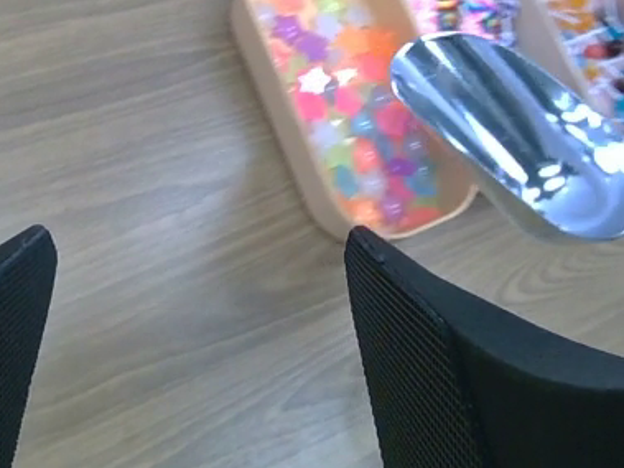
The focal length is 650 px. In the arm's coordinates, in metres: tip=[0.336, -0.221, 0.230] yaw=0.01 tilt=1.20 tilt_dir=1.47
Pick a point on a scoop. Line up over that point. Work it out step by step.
Scoop: pixel (557, 167)
Going straight down, the gripper lands at: (105, 312)
Error right in the picture ≈ 0.172 m
Error up in the picture ≈ 0.051 m
Picture right, in the arm's axes = (cos(yaw), sin(yaw)) = (cos(0.01), sin(0.01)) = (1.000, 0.010)
Picture up, in the arm's axes = (-sin(yaw), cos(yaw)) = (-0.010, 1.000)
Move = error right × picture right + error up × picture up = 0.172 × (1.000, 0.010) + 0.051 × (-0.010, 1.000) = (0.171, 0.053) m
Target = tip + move = (0.336, -0.221) + (0.171, 0.053) = (0.507, -0.168) m
Distance to move = √(0.171² + 0.053²) = 0.179 m
Lined up to begin with (within 0.02 m)? 0.179 ≥ 0.02, so no
